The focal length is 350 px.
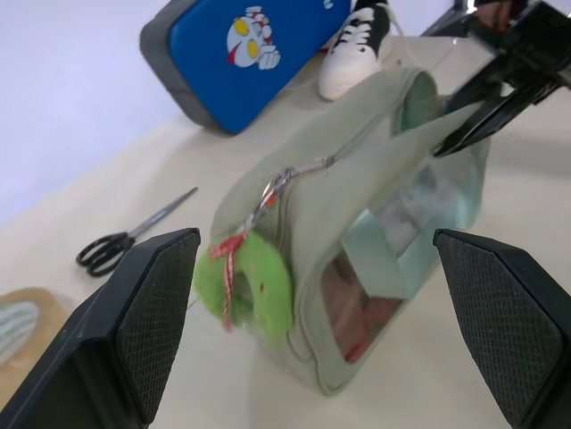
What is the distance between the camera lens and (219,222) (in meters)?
0.198

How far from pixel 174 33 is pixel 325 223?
40.0 cm

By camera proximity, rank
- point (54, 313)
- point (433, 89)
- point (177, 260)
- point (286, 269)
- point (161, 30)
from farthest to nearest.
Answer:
point (161, 30) > point (54, 313) > point (433, 89) > point (286, 269) > point (177, 260)

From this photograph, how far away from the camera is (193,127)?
2.035ft

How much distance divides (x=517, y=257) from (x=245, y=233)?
0.129 metres

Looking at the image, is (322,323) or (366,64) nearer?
(322,323)

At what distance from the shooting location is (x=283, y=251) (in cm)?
18.1

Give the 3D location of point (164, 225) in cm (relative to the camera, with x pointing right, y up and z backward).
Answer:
(-15.1, -1.2, -43.7)

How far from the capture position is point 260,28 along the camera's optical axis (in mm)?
522

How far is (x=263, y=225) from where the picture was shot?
0.186 metres

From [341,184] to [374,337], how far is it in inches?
5.40

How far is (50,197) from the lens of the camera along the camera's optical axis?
55.0 cm

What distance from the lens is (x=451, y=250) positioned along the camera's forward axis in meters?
0.096

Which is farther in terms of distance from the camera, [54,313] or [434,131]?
[54,313]

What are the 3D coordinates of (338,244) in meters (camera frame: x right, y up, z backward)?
(0.025, -0.014, -0.173)

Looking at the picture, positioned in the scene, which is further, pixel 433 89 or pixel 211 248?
pixel 433 89

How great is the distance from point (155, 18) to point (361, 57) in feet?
1.015

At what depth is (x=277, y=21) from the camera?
53.8 centimetres

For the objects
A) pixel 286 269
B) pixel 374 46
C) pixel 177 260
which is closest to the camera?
pixel 177 260

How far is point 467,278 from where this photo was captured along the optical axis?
0.287 ft

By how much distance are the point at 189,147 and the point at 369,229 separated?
0.451 meters

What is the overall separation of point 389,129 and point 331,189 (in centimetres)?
7.5

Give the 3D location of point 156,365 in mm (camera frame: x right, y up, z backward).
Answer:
(-26, -30, -70)
